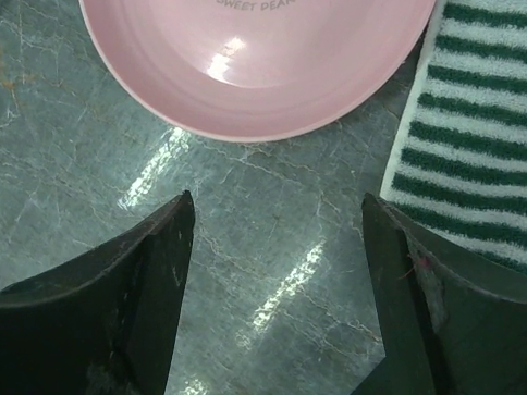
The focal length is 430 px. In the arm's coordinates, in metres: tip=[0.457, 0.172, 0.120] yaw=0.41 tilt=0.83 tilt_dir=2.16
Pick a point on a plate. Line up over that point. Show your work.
Plate: pixel (253, 10)
Spot straight below the gripper: (312, 173)
Offset right in the picture ≈ -0.032 m
Offset up in the picture ≈ 0.094 m
Picture right, in the arm's axes = (cos(yaw), sin(yaw)) = (cos(0.41), sin(0.41)) = (0.917, 0.399)
Picture up, in the arm's axes = (-sin(yaw), cos(yaw)) = (-0.399, 0.917)
Move = offset right * picture right + offset up * picture up = -0.032 * (0.917, 0.399) + 0.094 * (-0.399, 0.917) = (-0.067, 0.073) m
Goal = tip + move = (0.457, 0.172) + (-0.067, 0.073) = (0.390, 0.245) m
Length of the move = sqrt((-0.067)^2 + 0.073^2) = 0.099 m
Lined up before moving (within 0.02 m)? 0.099 >= 0.02, so no
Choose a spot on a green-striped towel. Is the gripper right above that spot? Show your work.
Green-striped towel: pixel (511, 162)
Spot straight below the gripper: (312, 173)
Offset right in the picture ≈ 0.104 m
Offset up in the picture ≈ 0.008 m
Picture right, in the arm's axes = (cos(yaw), sin(yaw)) = (cos(0.41), sin(0.41)) = (0.917, 0.399)
Picture up, in the arm's axes = (-sin(yaw), cos(yaw)) = (-0.399, 0.917)
Move = offset right * picture right + offset up * picture up = 0.104 * (0.917, 0.399) + 0.008 * (-0.399, 0.917) = (0.092, 0.049) m
Goal = tip + move = (0.457, 0.172) + (0.092, 0.049) = (0.549, 0.221) m
Length of the move = sqrt(0.092^2 + 0.049^2) = 0.104 m
Lined up (within 0.02 m)? 0.104 >= 0.02, so no
